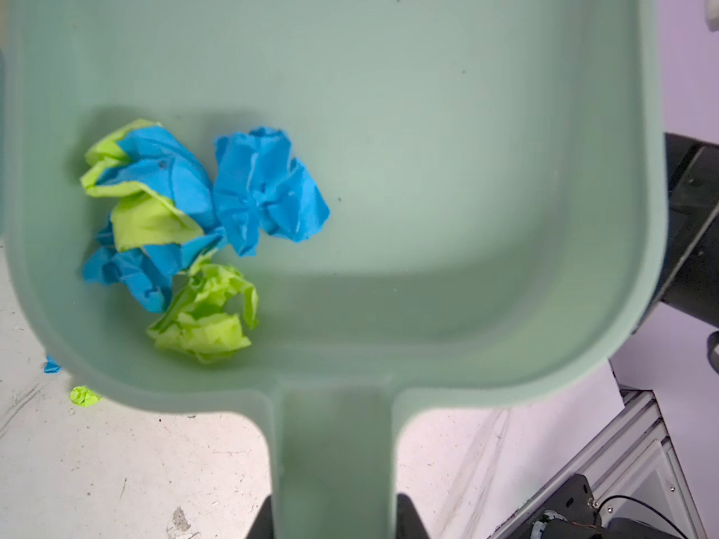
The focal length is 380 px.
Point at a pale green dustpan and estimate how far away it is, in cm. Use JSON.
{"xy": [463, 97], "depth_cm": 10.4}
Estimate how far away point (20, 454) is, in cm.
27.1
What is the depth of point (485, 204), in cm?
10.7
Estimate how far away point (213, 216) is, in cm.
10.8
